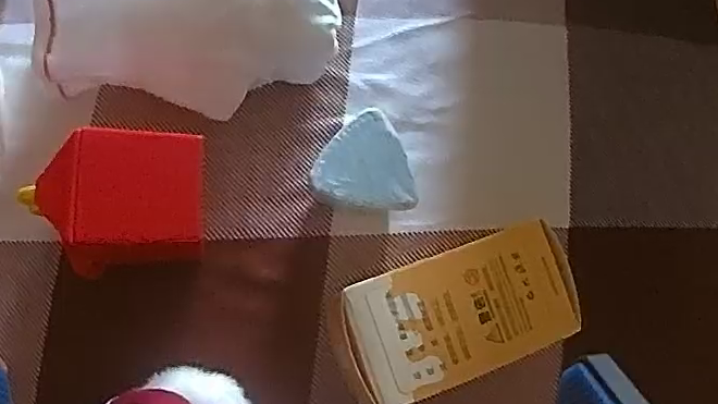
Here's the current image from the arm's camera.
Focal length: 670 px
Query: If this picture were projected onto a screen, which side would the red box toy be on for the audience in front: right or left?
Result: Left.
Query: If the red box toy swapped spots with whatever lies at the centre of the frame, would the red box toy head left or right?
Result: Right.
